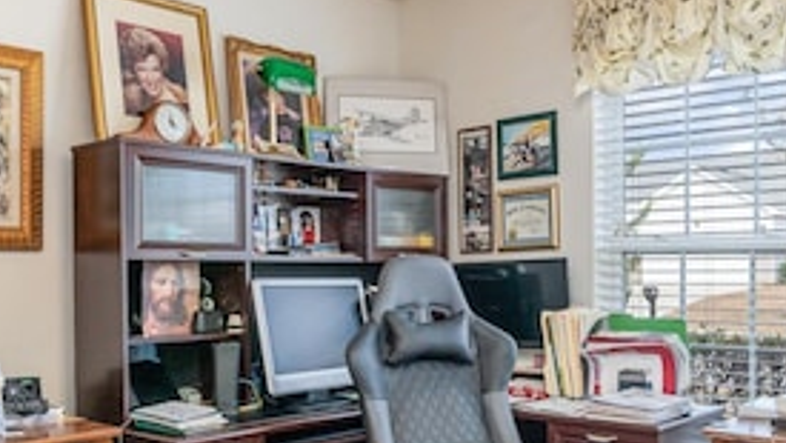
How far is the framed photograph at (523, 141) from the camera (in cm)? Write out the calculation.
Edge pixels: (527, 114), (527, 179)
Physical size ≈ 28.3 cm
Apparent size = 179 - 114 = 65 px
Focal length ≈ 870 px
Depth = focal length * physical size / apparent size = 870 * 28.3 / 65 = 378.8 cm
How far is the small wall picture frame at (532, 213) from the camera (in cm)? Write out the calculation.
Edge pixels: (527, 185), (527, 252)
Physical size ≈ 28.9 cm
Apparent size = 252 - 185 = 67 px
Depth = focal length * physical size / apparent size = 870 * 28.9 / 67 = 375.3 cm
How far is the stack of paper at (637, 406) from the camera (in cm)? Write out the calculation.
Edge pixels: (585, 401), (690, 412)
Physical size ≈ 36.6 cm
Apparent size = sqrt((690 - 585)^2 + (412 - 401)^2) = 106 px
Depth = focal length * physical size / apparent size = 870 * 36.6 / 106 = 300.4 cm
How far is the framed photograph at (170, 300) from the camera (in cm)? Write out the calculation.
Edge pixels: (170, 261), (170, 338)
Physical size ≈ 27.0 cm
Apparent size = 338 - 261 = 77 px
Depth = focal length * physical size / apparent size = 870 * 27.0 / 77 = 305.1 cm
